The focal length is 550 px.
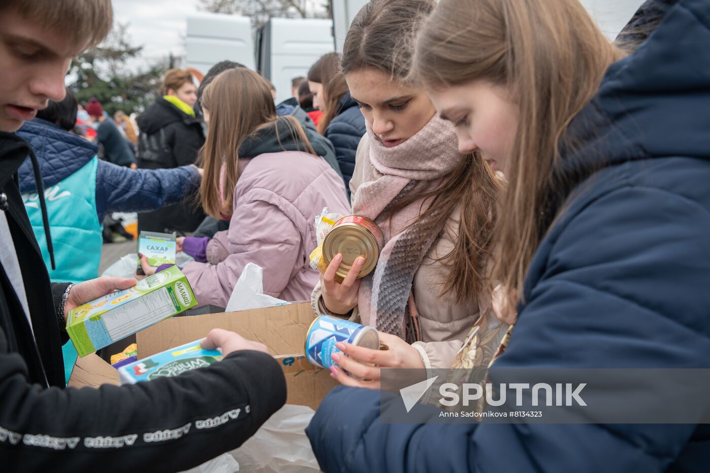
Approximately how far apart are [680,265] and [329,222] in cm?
130

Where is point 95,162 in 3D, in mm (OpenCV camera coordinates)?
(-1513, -433, 3197)

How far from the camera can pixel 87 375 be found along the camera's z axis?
1782 mm

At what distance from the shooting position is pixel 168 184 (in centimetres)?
364

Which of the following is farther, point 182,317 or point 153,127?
point 153,127

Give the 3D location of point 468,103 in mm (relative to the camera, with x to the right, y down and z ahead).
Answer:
(236, -275, 1136)

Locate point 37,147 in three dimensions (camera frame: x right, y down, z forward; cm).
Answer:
(-170, -47, 294)

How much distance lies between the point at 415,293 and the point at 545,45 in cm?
99

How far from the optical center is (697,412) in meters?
0.85

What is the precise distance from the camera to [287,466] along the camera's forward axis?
5.37 feet

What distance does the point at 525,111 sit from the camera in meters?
1.04

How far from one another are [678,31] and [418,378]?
105 cm

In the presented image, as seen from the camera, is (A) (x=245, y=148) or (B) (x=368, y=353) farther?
(A) (x=245, y=148)

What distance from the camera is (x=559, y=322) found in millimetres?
868

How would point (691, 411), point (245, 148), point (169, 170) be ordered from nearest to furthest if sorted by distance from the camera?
point (691, 411) < point (245, 148) < point (169, 170)

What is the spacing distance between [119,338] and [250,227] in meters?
1.03

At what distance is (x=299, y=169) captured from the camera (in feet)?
9.19

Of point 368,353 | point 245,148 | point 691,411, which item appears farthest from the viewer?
point 245,148

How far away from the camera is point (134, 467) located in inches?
40.3

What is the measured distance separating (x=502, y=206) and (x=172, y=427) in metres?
0.80

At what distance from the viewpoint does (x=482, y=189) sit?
68.4 inches

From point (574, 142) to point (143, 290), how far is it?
1.38 metres

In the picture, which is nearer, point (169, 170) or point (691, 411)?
point (691, 411)
